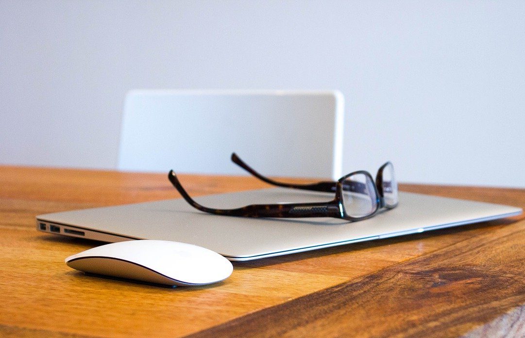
est. length of the computer mouse at (154, 263): 10.3 centimetres
closer to camera (the silver laptop at (264, 232) vs the computer mouse at (154, 263)): The computer mouse
the eyeglasses at (343, 204) actual length: 16.9 centimetres
longest side of the eyeglass temple arm at (265, 208): 13.4 centimetres
the eyeglass lens at (359, 195) / the eyeglass temple arm at (265, 208) distance: 7.8 centimetres
